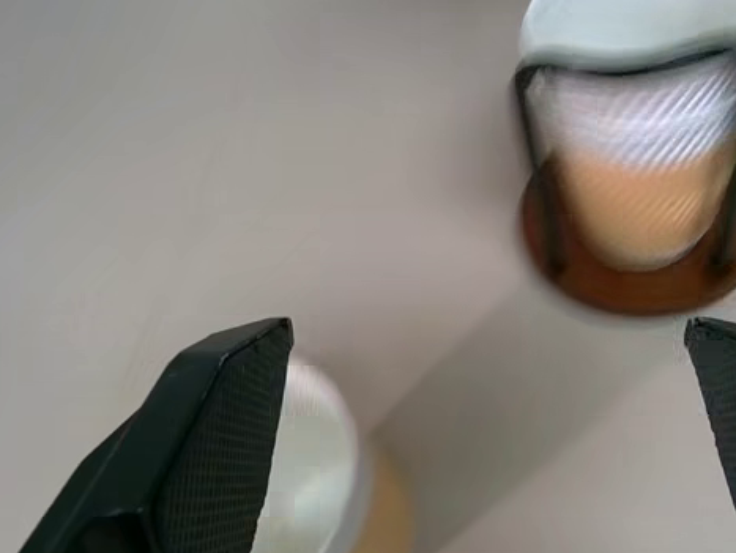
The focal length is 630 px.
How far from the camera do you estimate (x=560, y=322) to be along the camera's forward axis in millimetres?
262

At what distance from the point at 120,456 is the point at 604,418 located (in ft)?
0.686

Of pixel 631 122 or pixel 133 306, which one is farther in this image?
pixel 133 306

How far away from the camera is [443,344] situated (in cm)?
27.7

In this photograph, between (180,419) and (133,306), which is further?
(133,306)

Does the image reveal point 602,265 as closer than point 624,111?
No

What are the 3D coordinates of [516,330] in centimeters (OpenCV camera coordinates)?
(6.5, 2.4, 26.8)

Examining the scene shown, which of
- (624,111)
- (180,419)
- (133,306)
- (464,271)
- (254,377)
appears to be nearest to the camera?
(180,419)

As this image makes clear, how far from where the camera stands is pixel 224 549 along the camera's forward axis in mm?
74

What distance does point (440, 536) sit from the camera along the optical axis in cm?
23.7

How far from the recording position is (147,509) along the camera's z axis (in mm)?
59

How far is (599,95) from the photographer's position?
0.577ft

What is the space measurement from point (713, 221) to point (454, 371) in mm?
120

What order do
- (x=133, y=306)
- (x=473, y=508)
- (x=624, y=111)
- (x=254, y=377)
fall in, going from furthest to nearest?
(x=133, y=306) > (x=473, y=508) > (x=624, y=111) > (x=254, y=377)

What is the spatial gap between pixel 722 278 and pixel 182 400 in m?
0.234

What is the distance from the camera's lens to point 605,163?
0.656 feet

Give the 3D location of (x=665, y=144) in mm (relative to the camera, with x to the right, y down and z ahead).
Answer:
(92, -41, 185)

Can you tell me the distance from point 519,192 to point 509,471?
0.135m

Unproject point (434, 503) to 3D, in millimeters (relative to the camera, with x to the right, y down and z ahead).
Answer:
(27, 91, 245)

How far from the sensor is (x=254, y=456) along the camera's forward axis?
0.085 meters

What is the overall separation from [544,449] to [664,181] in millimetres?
111

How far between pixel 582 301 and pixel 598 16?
11.3 cm

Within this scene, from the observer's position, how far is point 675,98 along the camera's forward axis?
0.169 metres
